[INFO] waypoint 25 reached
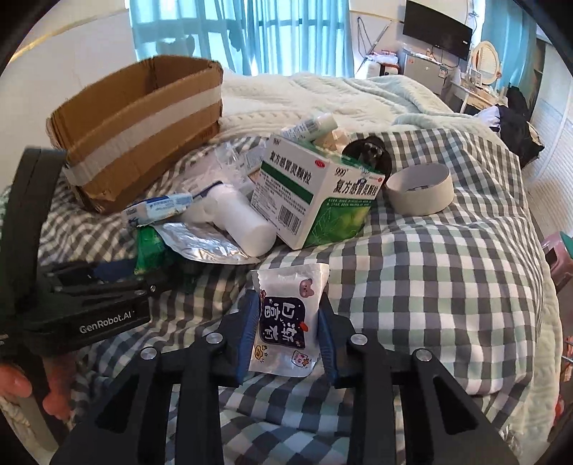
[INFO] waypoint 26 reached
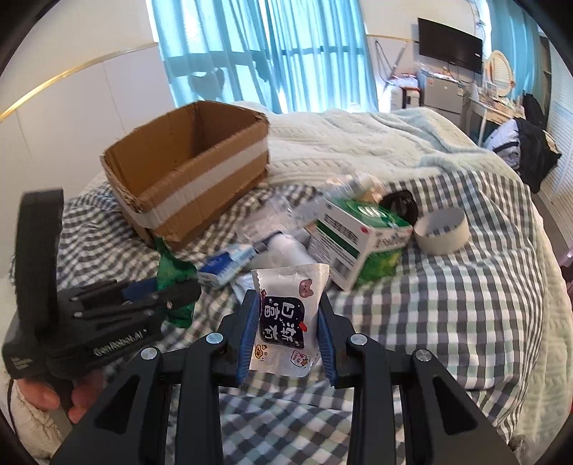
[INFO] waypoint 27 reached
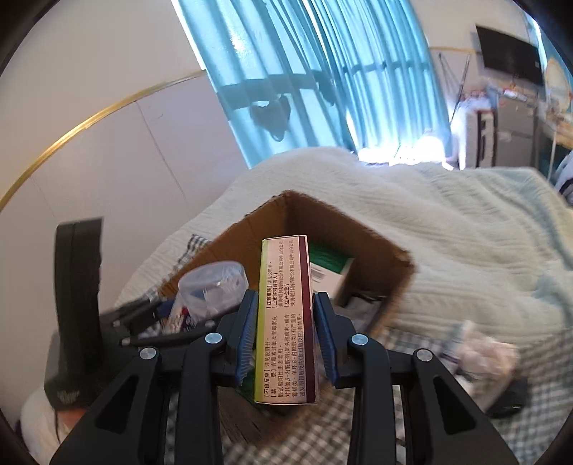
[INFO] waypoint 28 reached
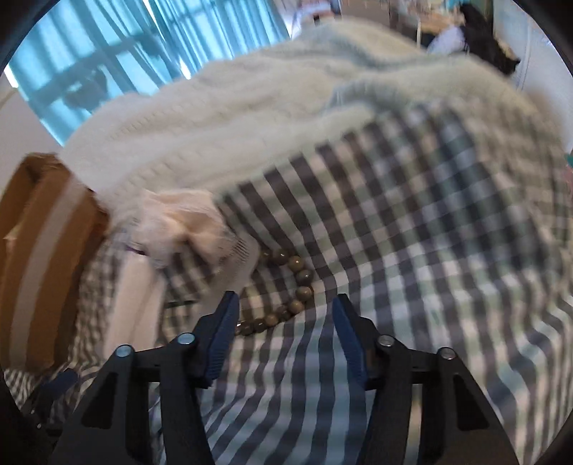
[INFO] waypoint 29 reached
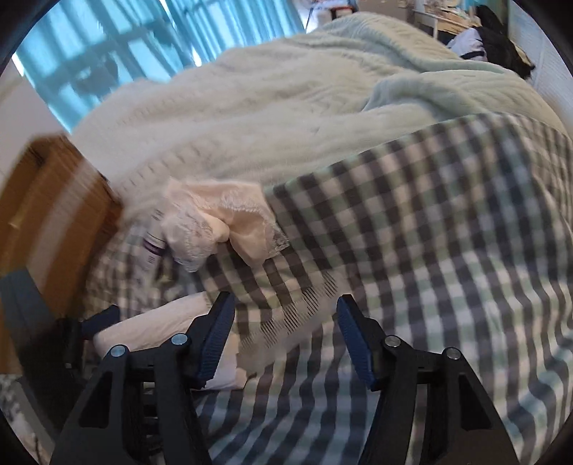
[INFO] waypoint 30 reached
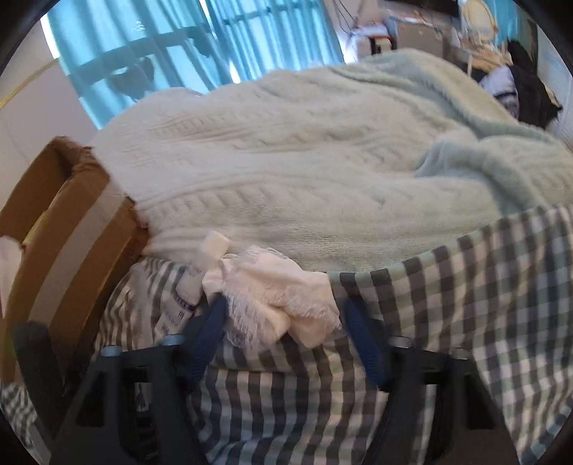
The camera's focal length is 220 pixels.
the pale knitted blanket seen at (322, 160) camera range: 218 millimeters.
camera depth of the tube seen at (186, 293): 155 millimeters.
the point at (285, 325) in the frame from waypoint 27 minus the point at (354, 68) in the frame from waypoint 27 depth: -1491 millimeters.
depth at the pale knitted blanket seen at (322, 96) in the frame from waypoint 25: 478 millimeters.
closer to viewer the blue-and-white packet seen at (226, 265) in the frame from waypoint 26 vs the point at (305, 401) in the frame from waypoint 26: The point at (305, 401) in the frame from waypoint 26.
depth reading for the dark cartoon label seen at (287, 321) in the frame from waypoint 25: 104 millimeters.
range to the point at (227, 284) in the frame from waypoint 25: 172 millimeters.
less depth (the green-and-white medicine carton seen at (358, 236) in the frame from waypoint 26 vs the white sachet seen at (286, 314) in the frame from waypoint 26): The white sachet.
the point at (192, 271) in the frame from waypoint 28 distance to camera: 164 millimeters.
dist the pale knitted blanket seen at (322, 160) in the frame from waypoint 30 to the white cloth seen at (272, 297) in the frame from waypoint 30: 166 millimeters.
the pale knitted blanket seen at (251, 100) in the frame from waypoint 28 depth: 279 millimeters.
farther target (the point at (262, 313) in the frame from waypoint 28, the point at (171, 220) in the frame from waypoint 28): The point at (262, 313) in the frame from waypoint 28.
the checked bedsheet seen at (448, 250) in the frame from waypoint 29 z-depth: 111 millimeters.
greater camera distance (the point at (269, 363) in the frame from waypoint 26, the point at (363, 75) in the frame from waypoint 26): The point at (363, 75) in the frame from waypoint 26.
